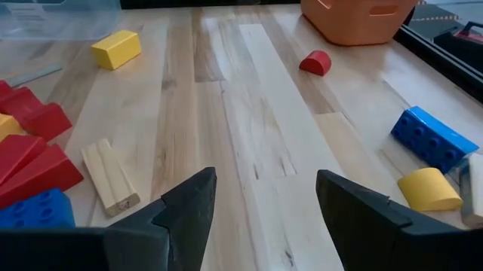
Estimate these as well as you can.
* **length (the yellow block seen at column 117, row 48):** 68 mm.
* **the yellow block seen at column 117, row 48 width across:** 42 mm.
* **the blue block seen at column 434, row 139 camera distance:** 226 mm.
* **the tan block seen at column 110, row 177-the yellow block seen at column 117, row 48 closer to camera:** The tan block.
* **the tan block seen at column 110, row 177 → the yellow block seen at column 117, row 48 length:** 210 mm.
